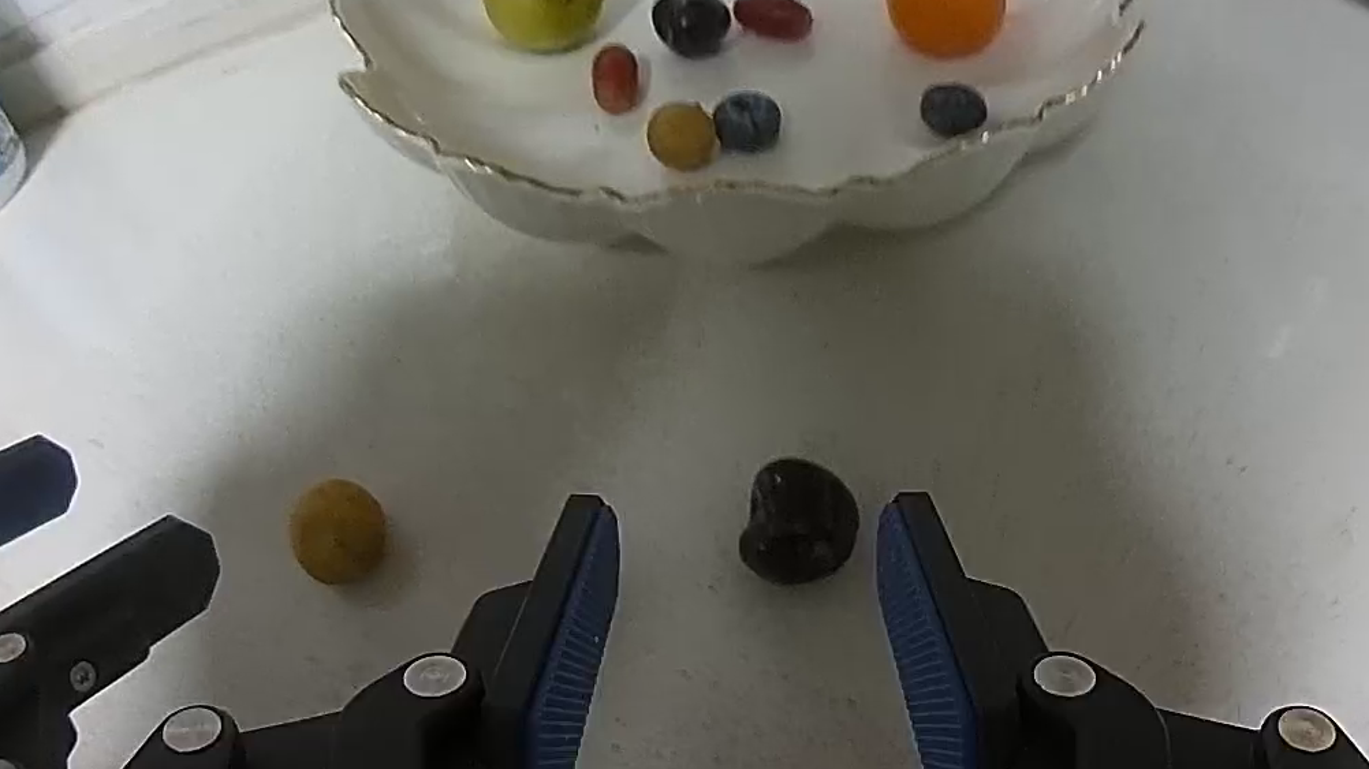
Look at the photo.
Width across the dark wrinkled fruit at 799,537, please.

2.5 centimetres

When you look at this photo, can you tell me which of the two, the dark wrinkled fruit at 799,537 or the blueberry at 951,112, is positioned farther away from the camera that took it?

the blueberry

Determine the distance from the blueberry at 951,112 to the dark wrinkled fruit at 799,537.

14.8 centimetres

